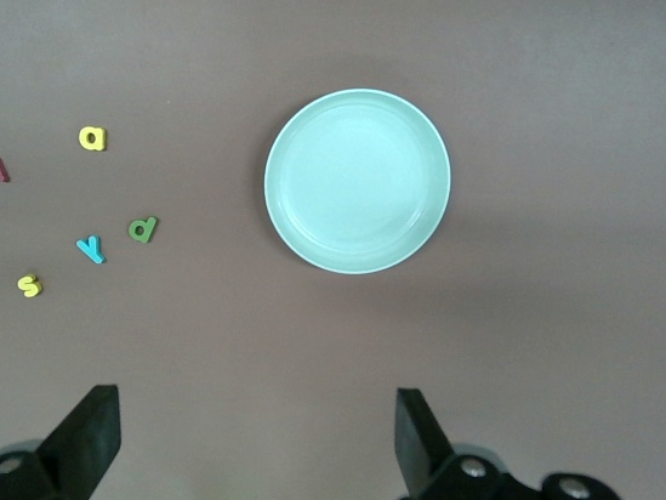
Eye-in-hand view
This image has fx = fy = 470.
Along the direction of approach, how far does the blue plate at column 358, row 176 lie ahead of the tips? 36.4 cm
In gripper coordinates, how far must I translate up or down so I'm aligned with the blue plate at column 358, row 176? 7.4 cm up
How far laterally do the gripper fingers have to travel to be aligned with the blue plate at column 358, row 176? 8.6 cm to the right
